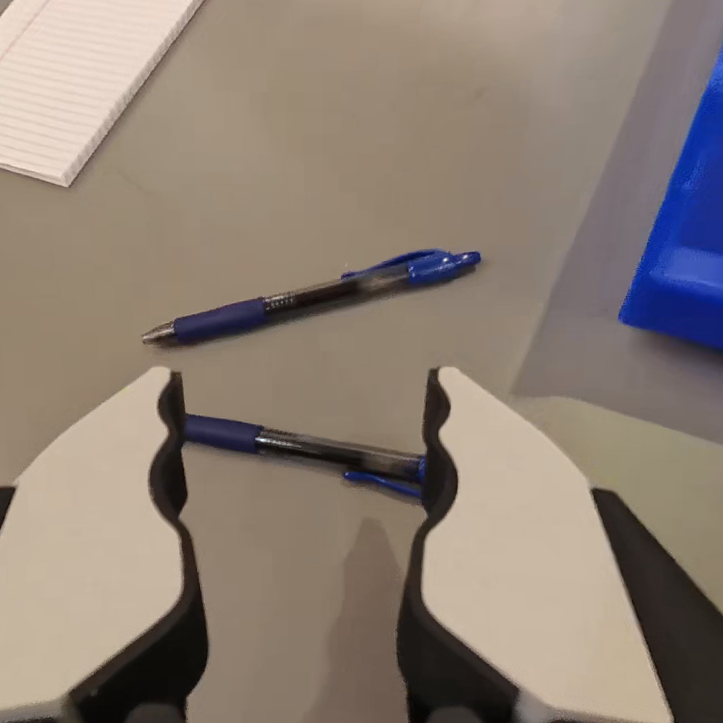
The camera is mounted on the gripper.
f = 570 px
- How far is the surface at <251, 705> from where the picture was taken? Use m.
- 0.173m
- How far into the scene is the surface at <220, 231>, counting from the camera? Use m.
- 0.268m
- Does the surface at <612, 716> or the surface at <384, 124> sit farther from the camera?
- the surface at <384, 124>
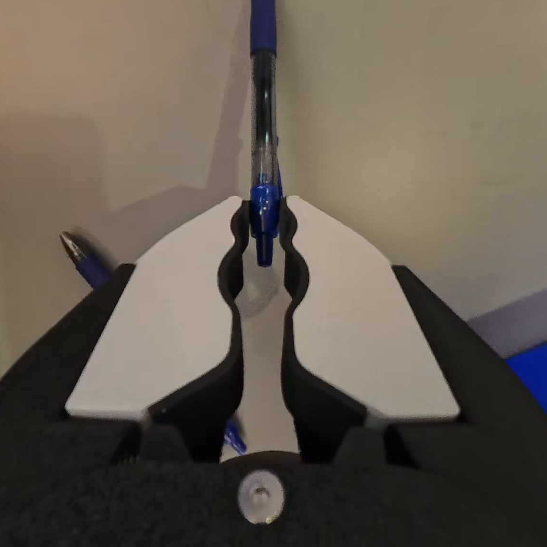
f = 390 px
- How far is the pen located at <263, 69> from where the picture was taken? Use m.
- 0.144m
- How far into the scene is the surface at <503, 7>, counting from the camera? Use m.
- 0.175m
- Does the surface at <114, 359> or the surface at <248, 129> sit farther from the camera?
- the surface at <248, 129>
